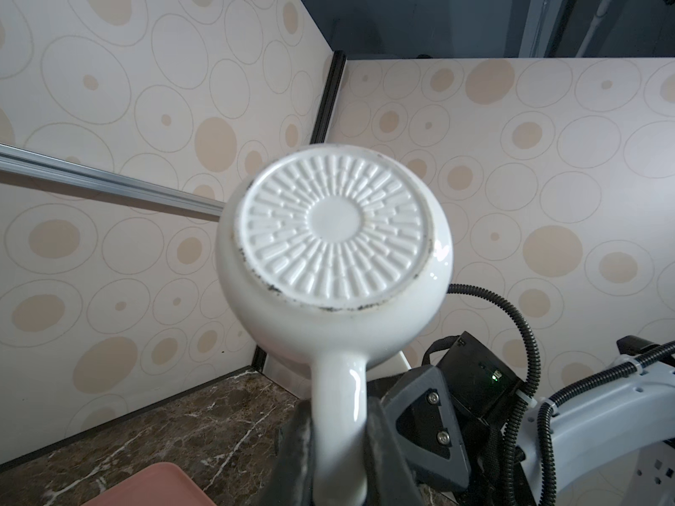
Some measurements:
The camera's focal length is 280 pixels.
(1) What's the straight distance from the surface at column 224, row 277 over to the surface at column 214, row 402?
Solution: roughly 71.5 centimetres
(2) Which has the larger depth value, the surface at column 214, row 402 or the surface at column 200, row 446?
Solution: the surface at column 214, row 402
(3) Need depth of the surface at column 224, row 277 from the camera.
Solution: roughly 9.1 centimetres
